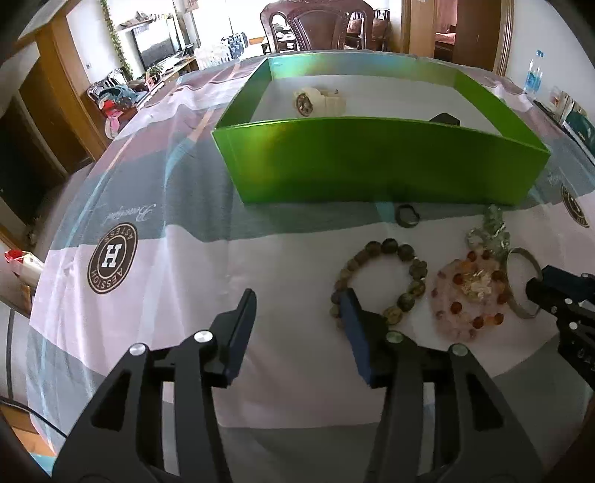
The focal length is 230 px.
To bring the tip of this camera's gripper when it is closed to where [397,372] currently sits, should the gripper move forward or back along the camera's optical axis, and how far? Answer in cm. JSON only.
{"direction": "back", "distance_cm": 7.3}

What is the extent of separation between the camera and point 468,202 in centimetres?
15.8

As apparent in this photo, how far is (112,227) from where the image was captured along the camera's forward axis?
19.8 cm

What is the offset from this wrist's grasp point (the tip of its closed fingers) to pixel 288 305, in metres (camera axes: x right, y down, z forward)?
(-0.005, 0.008, 0.005)

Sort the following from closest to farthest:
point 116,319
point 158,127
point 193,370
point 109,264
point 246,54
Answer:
point 193,370 → point 116,319 → point 109,264 → point 158,127 → point 246,54

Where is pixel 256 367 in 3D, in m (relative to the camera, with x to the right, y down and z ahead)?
(-0.024, 0.076, 0.115)

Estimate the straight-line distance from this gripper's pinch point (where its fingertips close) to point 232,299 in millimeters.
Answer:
44

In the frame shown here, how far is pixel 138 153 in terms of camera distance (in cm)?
28.3

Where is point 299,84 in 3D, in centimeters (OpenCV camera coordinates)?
(0.2, -20.5, 26.1)

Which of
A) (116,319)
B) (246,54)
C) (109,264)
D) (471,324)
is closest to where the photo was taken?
(471,324)

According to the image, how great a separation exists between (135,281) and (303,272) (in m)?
0.143

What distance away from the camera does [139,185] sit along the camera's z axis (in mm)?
231

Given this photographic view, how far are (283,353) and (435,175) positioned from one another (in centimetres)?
15.6

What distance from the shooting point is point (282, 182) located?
0.160 metres

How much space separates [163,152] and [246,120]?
16.3cm

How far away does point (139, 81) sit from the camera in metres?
2.049

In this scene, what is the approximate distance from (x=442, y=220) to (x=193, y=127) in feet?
1.089

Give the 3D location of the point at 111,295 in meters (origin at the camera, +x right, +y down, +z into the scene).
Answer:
(-0.168, 0.054, 0.150)

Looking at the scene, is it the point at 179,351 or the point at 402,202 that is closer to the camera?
the point at 179,351

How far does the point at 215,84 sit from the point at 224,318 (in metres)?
0.513

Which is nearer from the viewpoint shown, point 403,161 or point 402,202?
point 403,161

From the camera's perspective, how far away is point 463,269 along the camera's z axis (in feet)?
0.404

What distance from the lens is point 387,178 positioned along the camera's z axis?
0.149 m

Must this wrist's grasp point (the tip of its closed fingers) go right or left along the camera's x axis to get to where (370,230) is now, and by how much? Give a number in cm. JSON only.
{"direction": "right", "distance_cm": 5.2}

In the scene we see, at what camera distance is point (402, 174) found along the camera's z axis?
144 mm

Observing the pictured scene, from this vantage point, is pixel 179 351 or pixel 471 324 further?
pixel 471 324

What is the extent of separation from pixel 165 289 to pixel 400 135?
19.3cm
